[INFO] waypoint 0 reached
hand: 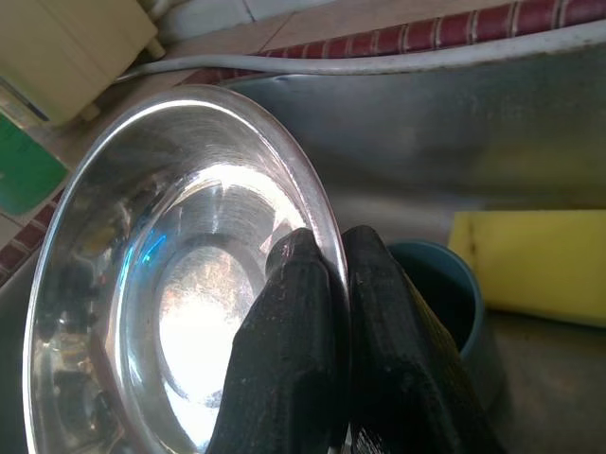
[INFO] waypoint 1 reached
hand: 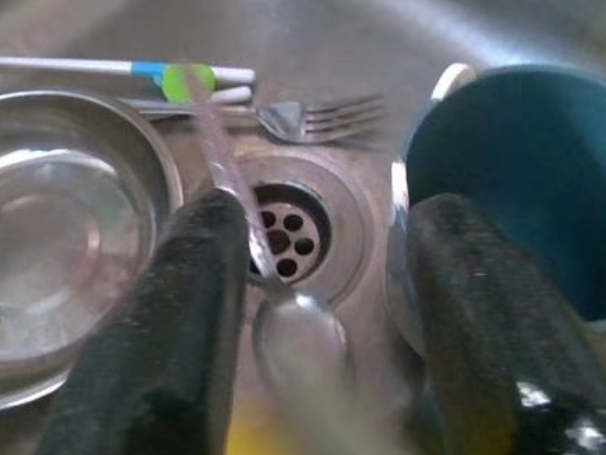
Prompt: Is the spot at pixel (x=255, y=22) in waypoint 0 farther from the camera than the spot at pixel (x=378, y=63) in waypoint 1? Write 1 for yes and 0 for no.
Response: 1

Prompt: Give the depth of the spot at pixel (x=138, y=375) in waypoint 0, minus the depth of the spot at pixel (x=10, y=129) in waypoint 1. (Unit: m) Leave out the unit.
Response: -0.079

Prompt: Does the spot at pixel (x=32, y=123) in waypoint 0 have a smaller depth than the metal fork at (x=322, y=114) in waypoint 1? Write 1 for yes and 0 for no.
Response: 0

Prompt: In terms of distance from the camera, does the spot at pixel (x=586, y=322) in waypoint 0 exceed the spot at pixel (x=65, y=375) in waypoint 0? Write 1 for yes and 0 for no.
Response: 1

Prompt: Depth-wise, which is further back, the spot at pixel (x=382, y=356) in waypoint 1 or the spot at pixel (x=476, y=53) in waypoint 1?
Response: spot at pixel (x=476, y=53) in waypoint 1

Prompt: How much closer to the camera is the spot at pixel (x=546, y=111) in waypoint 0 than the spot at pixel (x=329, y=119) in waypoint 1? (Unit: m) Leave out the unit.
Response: 0.085

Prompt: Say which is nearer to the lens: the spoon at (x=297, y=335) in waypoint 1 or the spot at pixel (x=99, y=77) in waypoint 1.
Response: spoon at (x=297, y=335) in waypoint 1

